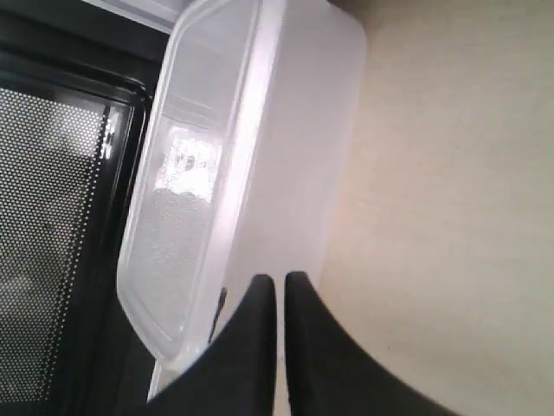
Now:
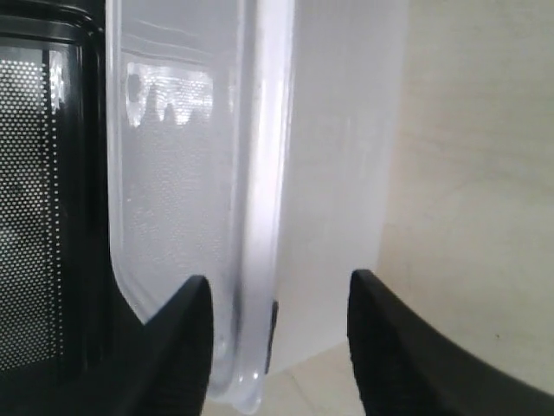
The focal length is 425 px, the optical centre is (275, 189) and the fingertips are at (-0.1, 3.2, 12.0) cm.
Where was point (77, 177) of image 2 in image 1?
[103, 219]
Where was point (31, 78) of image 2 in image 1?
[92, 123]
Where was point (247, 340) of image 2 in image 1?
[196, 315]
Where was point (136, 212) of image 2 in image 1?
[145, 230]
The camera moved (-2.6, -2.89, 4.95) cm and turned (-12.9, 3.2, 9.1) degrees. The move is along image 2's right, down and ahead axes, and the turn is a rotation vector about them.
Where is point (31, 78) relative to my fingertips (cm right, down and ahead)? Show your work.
In image 1: (92, 123)
Lens distortion: small
Corrected for the turn = (92, 123) rotated by (12.9, -3.2, -9.1) degrees = (35, 52)
Parallax in y = 52 - 78 = -26 px
Pixels from centre = 52 - 189 = -137 px
Depth = (focal length * move down - pixels from centre * move ahead) / parallax = (425 * (-2.89) - (-137) * 4.95) / (-26) = (-1228.25 - (-678.15)) / (-26) = -550.1 / (-26) = 21.2 cm
Right of the camera ~ -12.0 cm
Down from the camera ~ -5.5 cm
From the fingertips = (right, down, depth) - fingertips = (-12.0, -5.5, 21.2) - (-0.1, 3.2, 12.0) = (-11.9, -8.7, 9.2) cm
Between the fingers? no
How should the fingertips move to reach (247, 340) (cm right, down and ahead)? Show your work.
In image 1: (196, 315)
Lens distortion: small
Corrected for the turn = (196, 315) rotated by (12.9, -3.2, -9.1) degrees = (188, 229)
Parallax in y = 229 - 340 = -111 px
Pixels from centre = 229 - 189 = 40 px
Depth = (focal length * move down - pixels from centre * move ahead) / parallax = (425 * (-2.89) - 40 * 4.95) / (-111) = (-1228.25 - 198) / (-111) = -1426.25 / (-111) = 12.8 cm
Right of the camera = (x - centre x) * depth / focal length = (247 - 275) * 12.8 / 425 = -0.8 cm
Down from the camera = (y - centre y) * depth / focal length = (340 - 189) * 12.8 / 425 = 4.5 cm
From the fingertips = (right, down, depth) - fingertips = (-0.8, 4.5, 12.8) - (-0.1, 3.2, 12.0) = (-0.7, 1.3, 0.8) cm
Between the fingers? maybe
